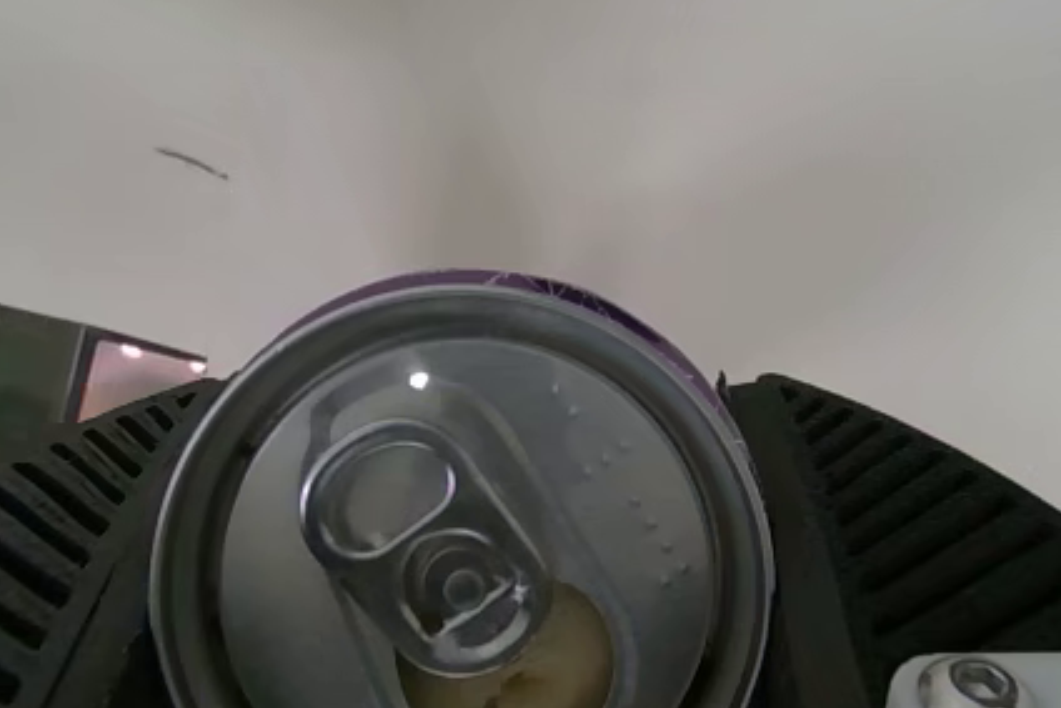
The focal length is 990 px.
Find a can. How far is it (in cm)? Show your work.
Location: (464, 586)
Endpoints: (155, 542), (763, 625)
Size in the image = √((763 - 155)² + (625 - 542)²) = 614 px
True size ≈ 5.4 cm
Distance = focal length × true size / size in the image = 990 × 5.4 / 614 = 8.7 cm
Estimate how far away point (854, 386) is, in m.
0.295
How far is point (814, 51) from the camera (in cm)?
29.5
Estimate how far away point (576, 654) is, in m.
0.087
